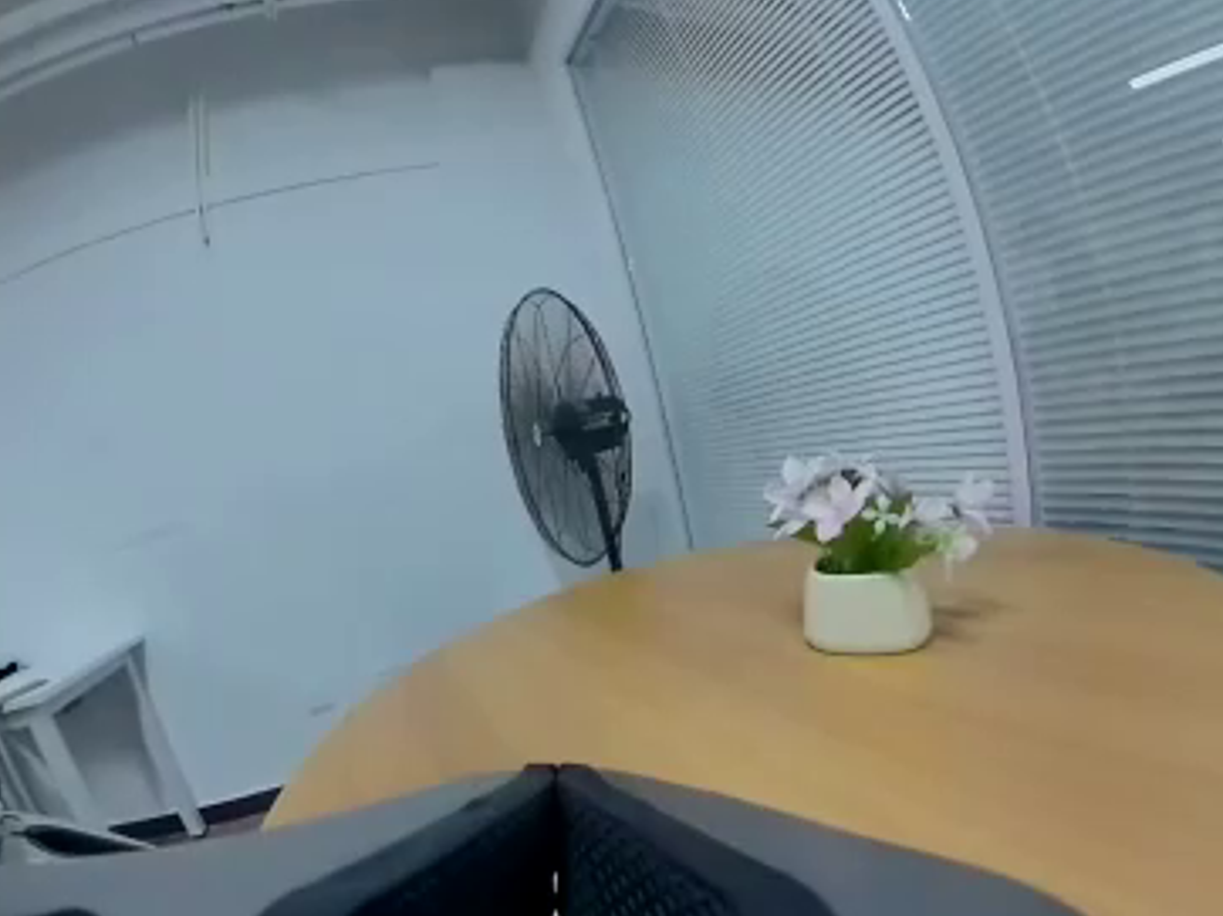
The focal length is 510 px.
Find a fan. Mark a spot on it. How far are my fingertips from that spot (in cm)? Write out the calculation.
Where the fingertips would meet: pixel (527, 751), depth ~ 10.7 cm
Fan: pixel (565, 420), depth ~ 142.3 cm
Ahead = object depth - fingertip depth = 142.3 - 10.7 = 131.6 cm
Right of the fingertips ~ 2.7 cm
Down from the fingertips ~ -30.7 cm
Straight-line distance = sqrt(ahead**2 + right**2 + down**2) = sqrt(131.6**2 + 2.7**2 + (-30.7)**2) = 135.2 cm
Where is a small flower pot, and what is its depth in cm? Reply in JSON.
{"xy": [853, 613], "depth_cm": 42.9}
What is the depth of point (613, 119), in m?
1.416
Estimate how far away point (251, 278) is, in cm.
150.8
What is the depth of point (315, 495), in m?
1.603
